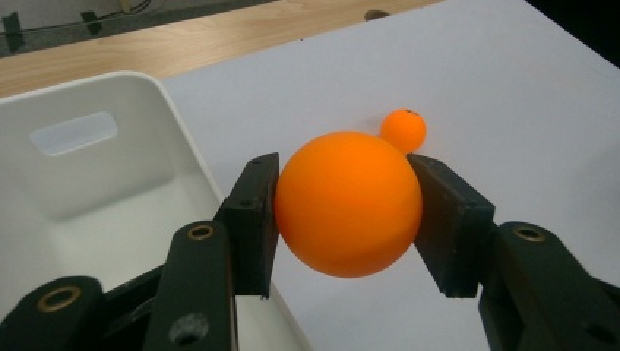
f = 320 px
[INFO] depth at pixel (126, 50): 33.5 cm
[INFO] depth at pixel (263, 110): 29.7 cm
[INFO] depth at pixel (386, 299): 22.7 cm
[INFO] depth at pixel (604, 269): 27.2 cm
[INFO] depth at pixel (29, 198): 18.6 cm
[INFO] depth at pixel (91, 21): 130.8 cm
